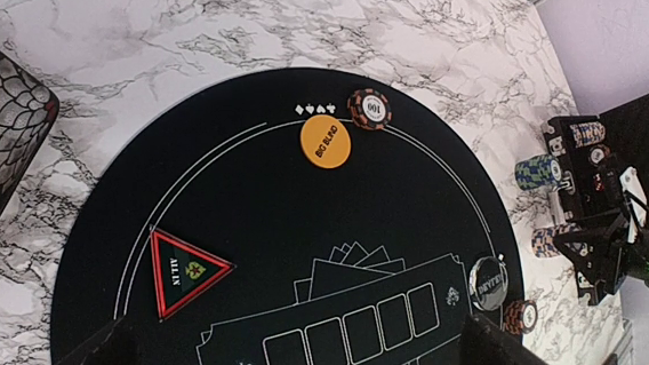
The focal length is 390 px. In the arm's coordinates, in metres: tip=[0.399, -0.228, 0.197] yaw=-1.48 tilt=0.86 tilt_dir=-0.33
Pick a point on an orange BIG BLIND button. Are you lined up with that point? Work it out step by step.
Orange BIG BLIND button: pixel (323, 136)
Where the gripper would land if lowered vertically: (188, 298)
Offset right in the image ≈ 0.111 m
Offset up in the image ≈ 0.137 m
Image right, in the arm's axes = (cos(yaw), sin(yaw)) = (cos(-1.48), sin(-1.48)) = (0.091, -0.996)
Image up, in the arm's axes = (-sin(yaw), cos(yaw)) = (0.996, 0.091)
Move = offset right × image right + offset up × image up = 0.111 × (0.091, -0.996) + 0.137 × (0.996, 0.091) = (0.147, -0.098) m
New position = tip + move = (0.399, -0.228) + (0.147, -0.098) = (0.546, -0.326) m
Length of the move = √(0.147² + (-0.098)²) = 0.177 m
Lined up (within 0.02 m)? 0.177 ≥ 0.02, so no
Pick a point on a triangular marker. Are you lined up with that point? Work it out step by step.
Triangular marker: pixel (186, 270)
Where the gripper would land if lowered vertically: (188, 298)
Offset right in the image ≈ -0.002 m
Offset up in the image ≈ 0.021 m
Image right, in the arm's axes = (cos(yaw), sin(yaw)) = (cos(-1.48), sin(-1.48)) = (0.091, -0.996)
Image up, in the arm's axes = (-sin(yaw), cos(yaw)) = (0.996, 0.091)
Move = offset right × image right + offset up × image up = -0.002 × (0.091, -0.996) + 0.021 × (0.996, 0.091) = (0.021, 0.004) m
New position = tip + move = (0.399, -0.228) + (0.021, 0.004) = (0.420, -0.224) m
Length of the move = √(0.021² + 0.004²) = 0.021 m
Lined up (within 0.02 m)? 0.021 ≥ 0.02, so no
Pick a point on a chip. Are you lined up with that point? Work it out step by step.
Chip: pixel (369, 108)
Where the gripper would land if lowered vertically: (188, 298)
Offset right in the image ≈ 0.156 m
Offset up in the image ≈ 0.167 m
Image right, in the arm's axes = (cos(yaw), sin(yaw)) = (cos(-1.48), sin(-1.48)) = (0.091, -0.996)
Image up, in the arm's axes = (-sin(yaw), cos(yaw)) = (0.996, 0.091)
Move = offset right × image right + offset up × image up = 0.156 × (0.091, -0.996) + 0.167 × (0.996, 0.091) = (0.181, -0.140) m
New position = tip + move = (0.399, -0.228) + (0.181, -0.140) = (0.580, -0.368) m
Length of the move = √(0.181² + (-0.140)²) = 0.229 m
Lined up (within 0.02 m)? 0.229 ≥ 0.02, so no
